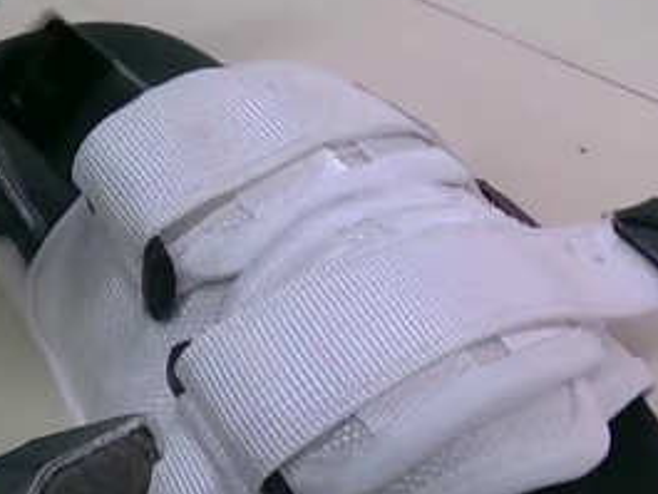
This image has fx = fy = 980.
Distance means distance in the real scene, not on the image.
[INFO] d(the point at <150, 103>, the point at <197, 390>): 5.9 centimetres.
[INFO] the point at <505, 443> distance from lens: 13.6 centimetres.
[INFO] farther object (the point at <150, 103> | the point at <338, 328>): The point at <150, 103>.
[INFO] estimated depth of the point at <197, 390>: 14.8 centimetres.
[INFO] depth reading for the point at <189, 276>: 16.3 centimetres.
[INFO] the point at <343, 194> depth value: 16.8 centimetres.
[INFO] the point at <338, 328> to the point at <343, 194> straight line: 3.2 centimetres.
